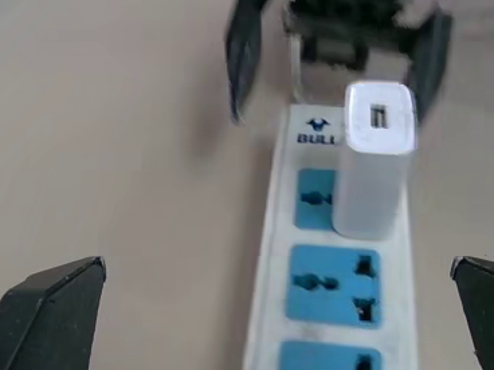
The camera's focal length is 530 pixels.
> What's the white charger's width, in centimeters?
2.3 centimetres.
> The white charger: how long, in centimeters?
5.9 centimetres.
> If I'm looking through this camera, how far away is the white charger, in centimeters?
17.6 centimetres.
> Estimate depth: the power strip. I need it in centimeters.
17.7 centimetres.
